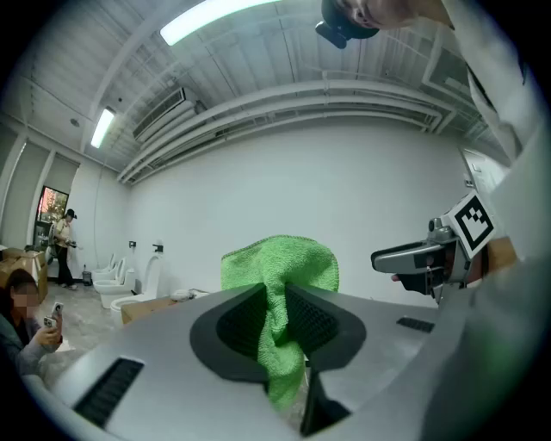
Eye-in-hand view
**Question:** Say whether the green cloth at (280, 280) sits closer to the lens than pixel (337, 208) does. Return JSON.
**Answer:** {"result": true}

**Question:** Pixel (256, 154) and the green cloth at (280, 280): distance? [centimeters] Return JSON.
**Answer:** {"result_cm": 156.8}

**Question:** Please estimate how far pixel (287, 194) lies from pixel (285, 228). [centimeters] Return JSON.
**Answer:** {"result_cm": 33.5}

